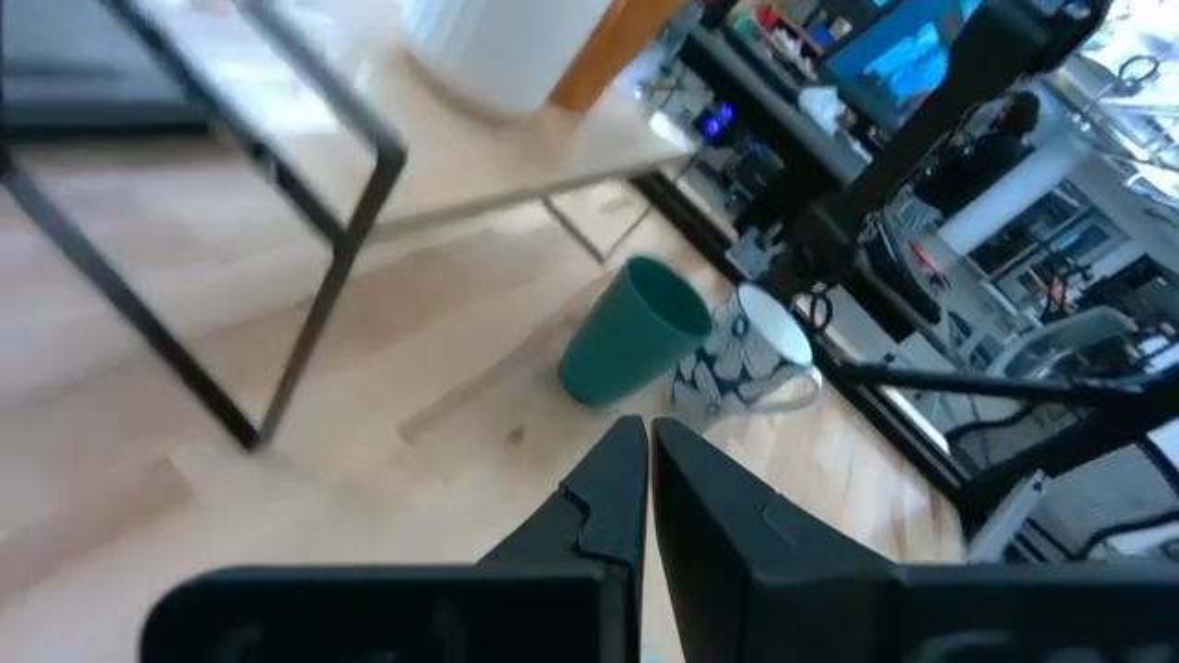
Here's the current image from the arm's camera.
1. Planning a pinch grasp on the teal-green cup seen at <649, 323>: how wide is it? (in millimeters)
63 mm
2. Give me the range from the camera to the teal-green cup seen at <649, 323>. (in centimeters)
37.4 cm
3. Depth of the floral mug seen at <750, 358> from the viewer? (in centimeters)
46.2 cm
